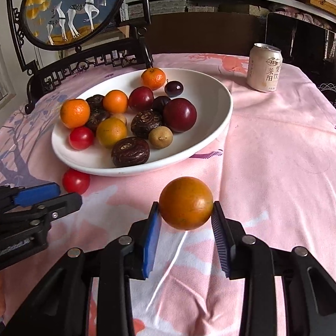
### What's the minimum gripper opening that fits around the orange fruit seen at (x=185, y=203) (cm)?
My estimate is 3.5 centimeters.

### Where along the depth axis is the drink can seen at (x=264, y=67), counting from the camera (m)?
0.269 meters from the camera.

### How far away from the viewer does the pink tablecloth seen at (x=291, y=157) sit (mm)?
That's 188 millimeters.

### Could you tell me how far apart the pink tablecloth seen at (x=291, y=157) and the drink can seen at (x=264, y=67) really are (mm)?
Approximately 185 millimeters.

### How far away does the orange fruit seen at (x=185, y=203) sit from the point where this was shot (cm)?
Maybe 10.4 centimeters.

